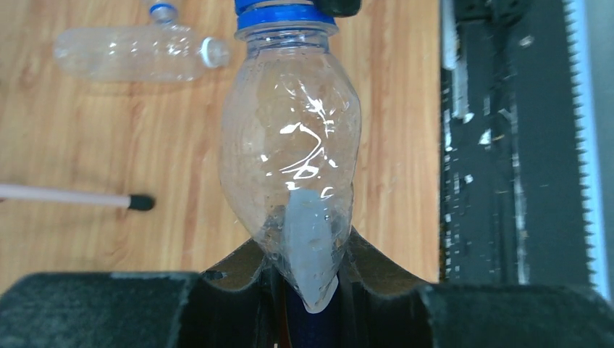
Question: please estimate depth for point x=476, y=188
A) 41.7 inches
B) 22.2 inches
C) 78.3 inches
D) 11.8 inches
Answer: D

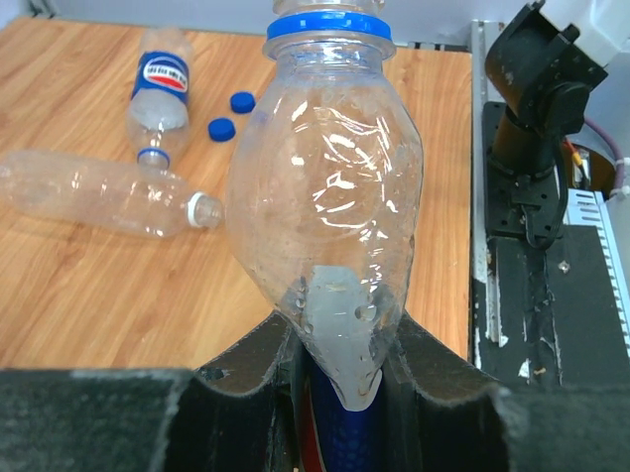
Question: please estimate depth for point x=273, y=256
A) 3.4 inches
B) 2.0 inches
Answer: A

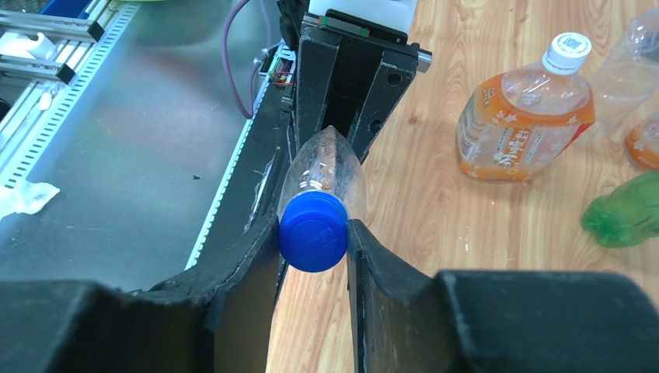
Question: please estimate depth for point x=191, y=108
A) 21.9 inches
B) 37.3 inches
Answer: A

